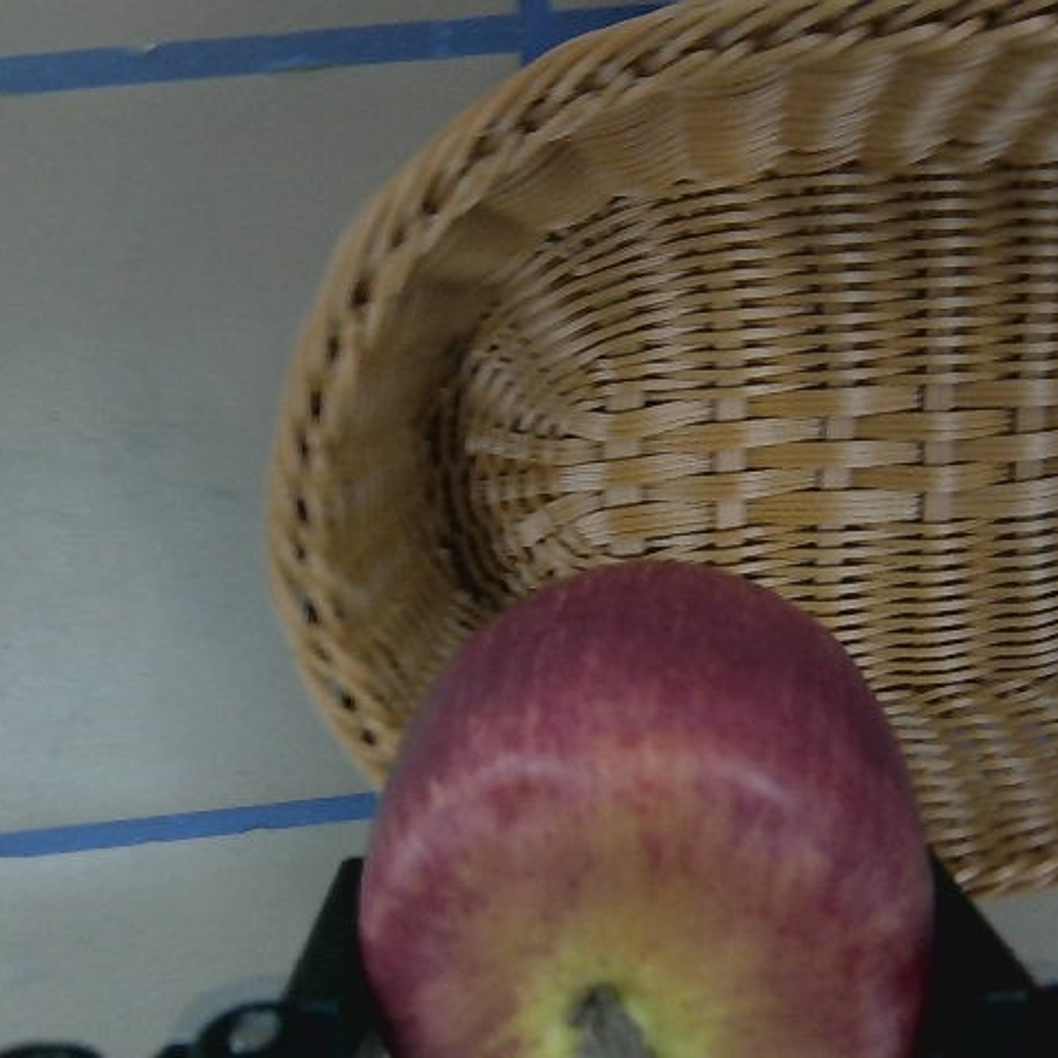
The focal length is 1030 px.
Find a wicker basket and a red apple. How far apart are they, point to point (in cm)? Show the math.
Wicker basket: pixel (854, 307), depth ≈ 31.1 cm
Red apple: pixel (649, 825), depth ≈ 11.3 cm
Offset in the image plane ≈ 12.8 cm
Depth offset = 31.1 − 11.3 = 19.8 cm
Total distance = √(offset in the image plane² + depth offset²) = √(12.8² + 19.8²) = 23.6 cm
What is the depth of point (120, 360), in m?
0.30
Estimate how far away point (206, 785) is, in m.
0.34
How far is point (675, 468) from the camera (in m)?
0.32
